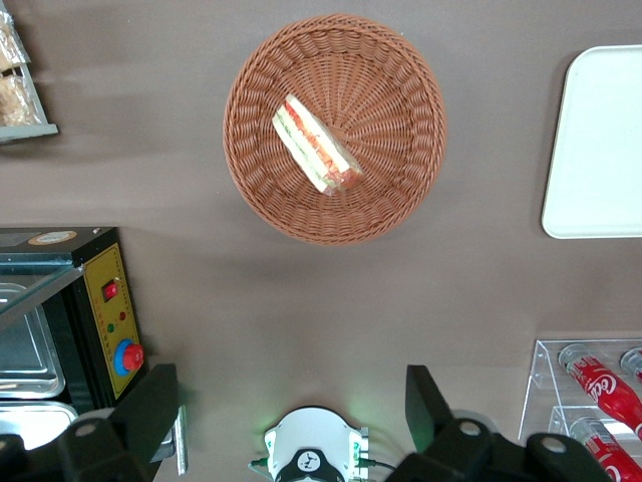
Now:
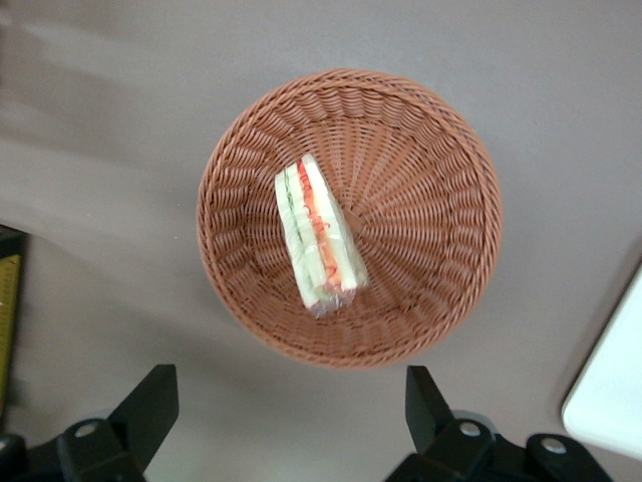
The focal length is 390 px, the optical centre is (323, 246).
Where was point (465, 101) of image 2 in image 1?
[389, 13]
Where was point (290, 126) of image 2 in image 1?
[269, 79]
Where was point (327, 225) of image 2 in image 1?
[317, 136]
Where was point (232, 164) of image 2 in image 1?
[239, 121]
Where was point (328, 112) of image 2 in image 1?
[293, 59]
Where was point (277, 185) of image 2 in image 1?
[275, 124]
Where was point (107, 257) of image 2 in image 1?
[176, 224]
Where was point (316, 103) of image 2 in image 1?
[282, 55]
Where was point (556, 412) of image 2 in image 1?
[537, 222]
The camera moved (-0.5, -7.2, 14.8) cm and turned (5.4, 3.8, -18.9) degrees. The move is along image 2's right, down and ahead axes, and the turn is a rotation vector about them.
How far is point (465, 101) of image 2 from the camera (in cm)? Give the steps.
In image 1: (389, 13)
Lens distortion: small
With the camera's turn undone = (389, 13) rotated by (-5.4, -3.8, 18.9) degrees = (422, 90)
Disparity in x = 422 − 465 = -43 px
Pixels from centre = 422 − 323 = 99 px
Depth = (focal length × move right − pixels from centre × move ahead) ÷ disparity = (390 × (-0.5) − 99 × 14.8) ÷ (-43) = (-195 − 1465.2) ÷ (-43) = -1660.2 ÷ (-43) = 38.6 cm
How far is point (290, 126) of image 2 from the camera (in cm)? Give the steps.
In image 1: (269, 79)
Lens distortion: small
With the camera's turn undone = (269, 79) rotated by (-5.4, -3.8, 18.9) degrees = (295, 107)
Disparity in y = 107 − 126 = -19 px
Pixels from centre = 107 − 246 = -139 px
Depth = (focal length × move down − pixels from centre × move ahead) ÷ disparity = (390 × (-7.2) − (-139) × 14.8) ÷ (-19) = (-2808 − (-2057.2)) ÷ (-19) = -750.8 ÷ (-19) = 39.5 cm
